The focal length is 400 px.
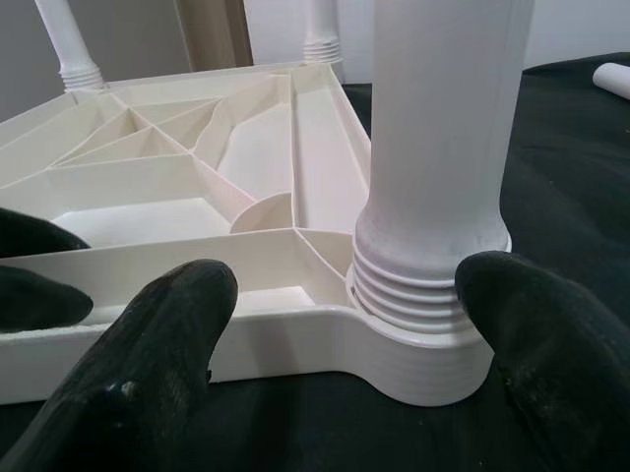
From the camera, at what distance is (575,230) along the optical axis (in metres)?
0.205

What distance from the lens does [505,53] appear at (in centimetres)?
8.3

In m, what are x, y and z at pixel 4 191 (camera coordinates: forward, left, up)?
(0.224, 0.176, 0.023)

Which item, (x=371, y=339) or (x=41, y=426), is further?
(x=371, y=339)

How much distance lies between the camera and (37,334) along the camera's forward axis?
120mm

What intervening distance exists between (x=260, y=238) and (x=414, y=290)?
0.244 feet

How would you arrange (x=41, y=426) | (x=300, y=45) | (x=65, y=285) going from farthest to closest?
(x=300, y=45) → (x=65, y=285) → (x=41, y=426)

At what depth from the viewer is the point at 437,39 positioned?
8.2 centimetres

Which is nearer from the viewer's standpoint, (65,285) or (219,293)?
(219,293)

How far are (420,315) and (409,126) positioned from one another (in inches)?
2.07

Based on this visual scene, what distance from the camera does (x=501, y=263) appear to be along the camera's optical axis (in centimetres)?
8.7

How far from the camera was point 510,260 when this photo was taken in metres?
0.087

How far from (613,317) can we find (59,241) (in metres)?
0.201

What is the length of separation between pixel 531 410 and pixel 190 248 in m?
0.127

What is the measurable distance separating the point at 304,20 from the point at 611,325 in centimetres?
53.8

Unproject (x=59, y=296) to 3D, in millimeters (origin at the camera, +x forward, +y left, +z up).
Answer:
(150, 97, -25)

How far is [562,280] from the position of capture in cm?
7.5

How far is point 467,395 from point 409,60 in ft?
0.342

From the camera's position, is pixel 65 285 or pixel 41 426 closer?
pixel 41 426

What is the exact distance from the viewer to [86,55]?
414 mm

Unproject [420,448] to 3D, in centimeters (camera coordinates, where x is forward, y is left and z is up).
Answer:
(11.9, -3.2, -6.6)

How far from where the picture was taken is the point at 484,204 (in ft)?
0.333

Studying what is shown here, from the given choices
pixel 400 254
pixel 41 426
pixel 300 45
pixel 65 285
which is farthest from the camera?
pixel 300 45
